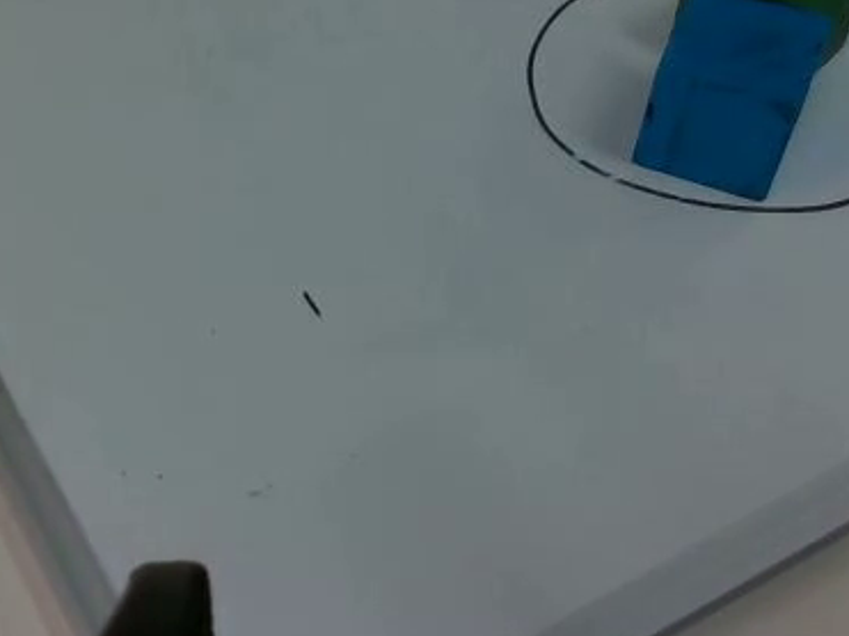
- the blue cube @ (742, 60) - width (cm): 4.9
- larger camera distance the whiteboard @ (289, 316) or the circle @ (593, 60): circle
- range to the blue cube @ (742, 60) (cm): 48.2
